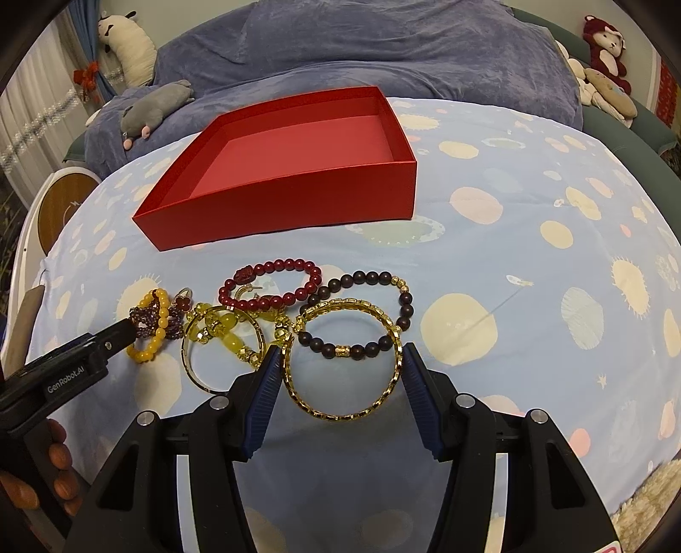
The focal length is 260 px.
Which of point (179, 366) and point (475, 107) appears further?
point (475, 107)

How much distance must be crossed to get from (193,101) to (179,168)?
1.246m

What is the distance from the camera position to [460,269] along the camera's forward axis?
0.531ft

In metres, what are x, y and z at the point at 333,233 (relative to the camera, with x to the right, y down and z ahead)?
(-0.006, -0.039, 0.193)

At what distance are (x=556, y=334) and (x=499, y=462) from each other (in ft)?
0.279

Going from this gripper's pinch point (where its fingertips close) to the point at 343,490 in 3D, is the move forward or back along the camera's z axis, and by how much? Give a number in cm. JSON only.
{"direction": "back", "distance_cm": 2.9}

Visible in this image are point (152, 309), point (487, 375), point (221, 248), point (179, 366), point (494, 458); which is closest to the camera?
point (494, 458)

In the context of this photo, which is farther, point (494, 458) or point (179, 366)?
point (179, 366)

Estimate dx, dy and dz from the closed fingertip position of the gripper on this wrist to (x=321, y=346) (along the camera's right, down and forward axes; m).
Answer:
(-0.012, -0.003, 0.013)

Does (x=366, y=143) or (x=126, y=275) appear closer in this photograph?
(x=126, y=275)

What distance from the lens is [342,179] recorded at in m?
0.162

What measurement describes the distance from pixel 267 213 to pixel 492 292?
6.52 inches

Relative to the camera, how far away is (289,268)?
17.9 centimetres

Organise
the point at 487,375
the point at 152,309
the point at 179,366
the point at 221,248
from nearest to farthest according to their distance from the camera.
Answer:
the point at 487,375 → the point at 179,366 → the point at 152,309 → the point at 221,248

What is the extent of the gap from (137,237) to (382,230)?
279mm

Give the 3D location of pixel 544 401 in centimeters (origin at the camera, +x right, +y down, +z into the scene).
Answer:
(11.3, 6.4, 10.4)

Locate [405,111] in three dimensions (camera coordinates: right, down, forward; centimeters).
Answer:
(9.7, -26.6, 32.9)

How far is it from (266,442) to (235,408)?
2.40 inches

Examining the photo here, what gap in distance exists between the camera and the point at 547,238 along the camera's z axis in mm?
166

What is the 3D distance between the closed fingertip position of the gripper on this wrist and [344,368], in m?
0.011

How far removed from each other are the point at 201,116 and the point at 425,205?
98.6 centimetres

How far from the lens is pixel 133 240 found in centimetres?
24.0

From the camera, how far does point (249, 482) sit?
10.4cm

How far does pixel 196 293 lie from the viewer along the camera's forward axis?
0.591 feet

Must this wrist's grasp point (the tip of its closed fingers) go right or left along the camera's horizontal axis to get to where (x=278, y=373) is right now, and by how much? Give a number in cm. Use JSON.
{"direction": "left", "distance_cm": 2.9}

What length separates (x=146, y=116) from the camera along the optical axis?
721 millimetres

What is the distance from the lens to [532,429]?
2.11 inches
